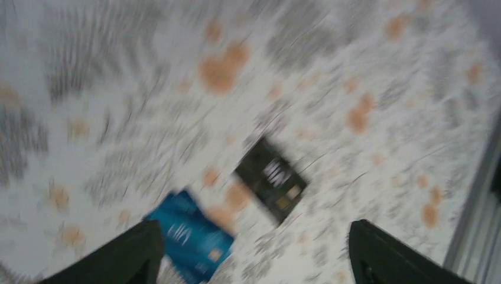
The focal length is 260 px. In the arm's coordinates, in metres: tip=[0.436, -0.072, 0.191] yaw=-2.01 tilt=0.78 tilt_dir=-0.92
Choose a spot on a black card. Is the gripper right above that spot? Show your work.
Black card: pixel (268, 176)
Spot straight below the gripper: (182, 214)
Error right in the image ~ 0.098 m
Error up in the image ~ 0.043 m
Image right, in the arm's axes = (cos(yaw), sin(yaw)) = (cos(-2.01), sin(-2.01)) = (-0.425, -0.905)
Image up, in the arm's axes = (-sin(yaw), cos(yaw)) = (0.905, -0.425)
Move = error right * image right + error up * image up = 0.098 * (-0.425, -0.905) + 0.043 * (0.905, -0.425) = (-0.003, -0.107) m
Target = tip + move = (0.436, -0.072) + (-0.003, -0.107) = (0.433, -0.179) m
Distance to move = sqrt((-0.003)**2 + (-0.107)**2) = 0.107 m
Lined up (within 0.02 m)? 0.107 >= 0.02, so no
